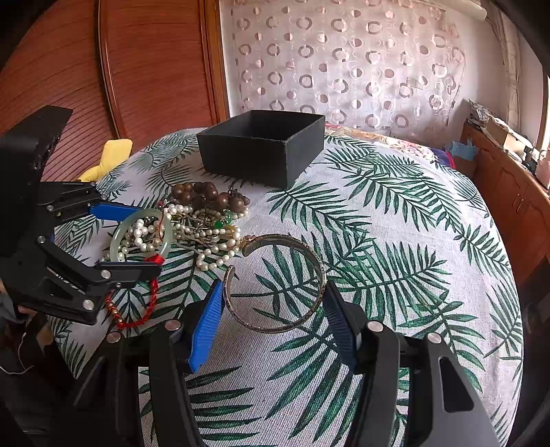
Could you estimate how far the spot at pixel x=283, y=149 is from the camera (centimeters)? About 20 cm.
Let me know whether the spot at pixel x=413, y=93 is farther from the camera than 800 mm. Yes.
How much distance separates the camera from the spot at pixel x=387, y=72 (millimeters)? About 1281 mm.
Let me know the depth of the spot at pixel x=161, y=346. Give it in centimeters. About 6 cm.
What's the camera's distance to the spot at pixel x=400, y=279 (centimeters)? About 14 cm.
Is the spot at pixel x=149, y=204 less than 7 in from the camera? No.
